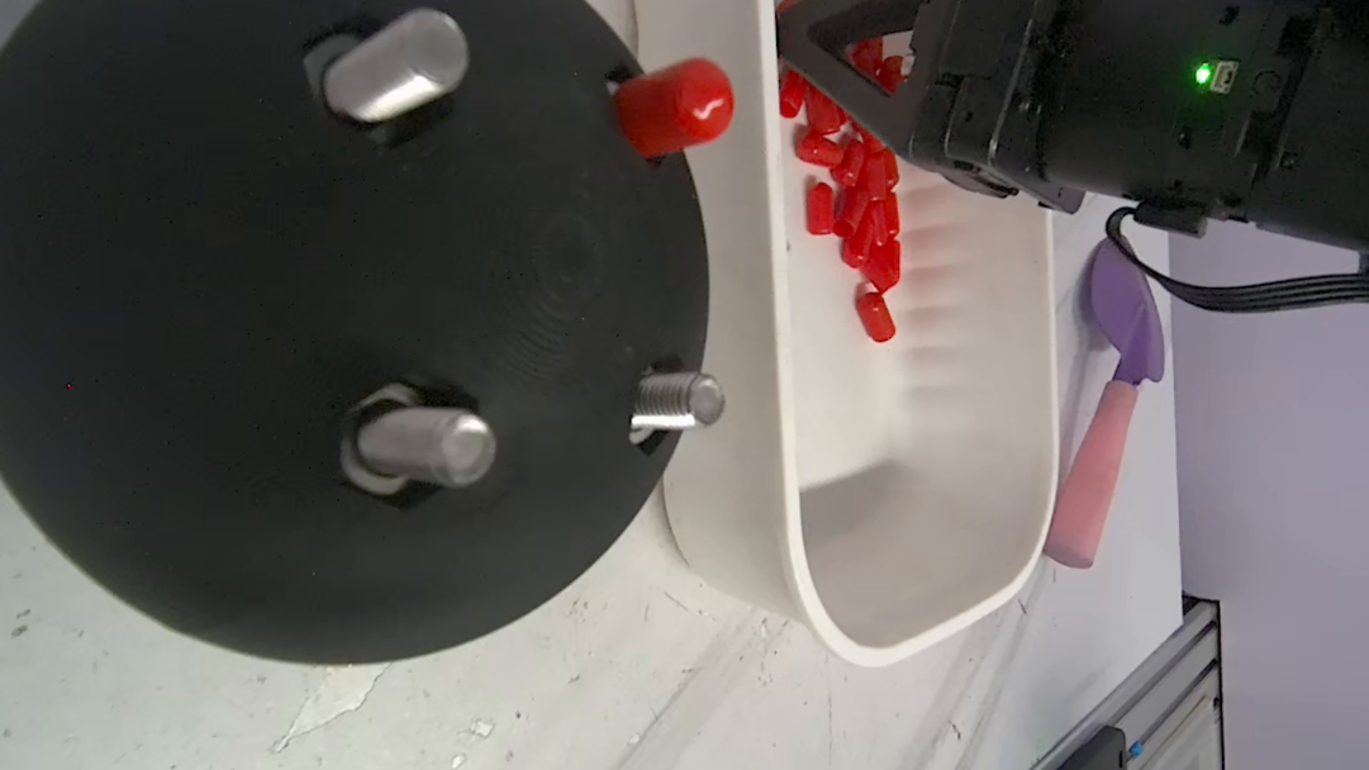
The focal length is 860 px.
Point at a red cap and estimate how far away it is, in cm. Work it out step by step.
Location: (670, 105)
Edges: (622, 126), (731, 89)
Span in pixels = √((731 - 622)² + (126 - 89)²) = 115 px
Real span ≈ 1.6 cm
Distance from the camera = focal length · real span / span in pixels = 860 · 1.6 / 115 = 12.0 cm
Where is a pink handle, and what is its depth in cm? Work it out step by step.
Location: (1084, 502)
Edges: (1066, 564), (1118, 382)
Span in pixels = √((1118 - 1066)² + (564 - 382)²) = 189 px
Real span ≈ 10.4 cm
Distance from the camera = focal length · real span / span in pixels = 860 · 10.4 / 189 = 47.3 cm
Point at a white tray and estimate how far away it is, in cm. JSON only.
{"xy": [864, 497], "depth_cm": 35.0}
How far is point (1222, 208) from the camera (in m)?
0.22
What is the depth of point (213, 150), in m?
0.10
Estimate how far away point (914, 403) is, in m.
0.36
